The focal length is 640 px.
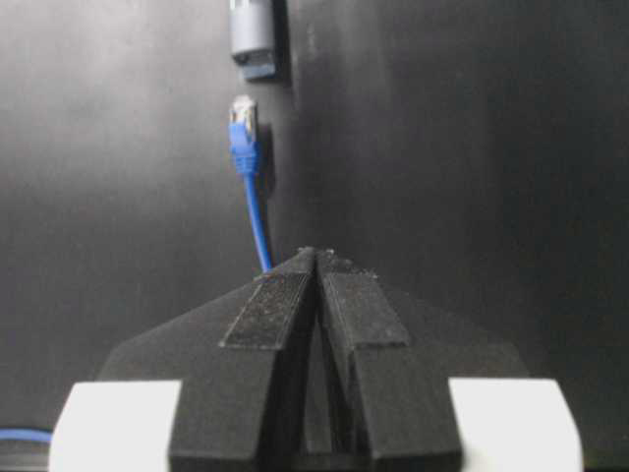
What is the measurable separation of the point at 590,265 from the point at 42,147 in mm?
266

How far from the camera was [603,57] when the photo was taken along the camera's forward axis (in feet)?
0.972

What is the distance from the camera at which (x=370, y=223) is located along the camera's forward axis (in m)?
0.295

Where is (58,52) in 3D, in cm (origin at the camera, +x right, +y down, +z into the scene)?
(-12.8, -9.8, 32.5)

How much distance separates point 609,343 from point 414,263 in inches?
3.58

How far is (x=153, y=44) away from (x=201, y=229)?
0.322ft

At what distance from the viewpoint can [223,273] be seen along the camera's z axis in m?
0.299

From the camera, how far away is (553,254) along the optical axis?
285 mm

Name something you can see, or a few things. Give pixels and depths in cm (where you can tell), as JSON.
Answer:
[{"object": "cable", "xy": [256, 211]}, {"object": "plug", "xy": [243, 119], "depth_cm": 29.0}]

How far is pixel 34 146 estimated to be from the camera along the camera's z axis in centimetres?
31.8

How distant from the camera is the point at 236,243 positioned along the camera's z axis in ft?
0.987

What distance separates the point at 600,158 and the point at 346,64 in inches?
4.94

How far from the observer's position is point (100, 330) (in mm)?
302

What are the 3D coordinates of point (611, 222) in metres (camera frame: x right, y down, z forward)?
(0.135, -0.010, 0.285)

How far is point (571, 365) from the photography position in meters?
0.278
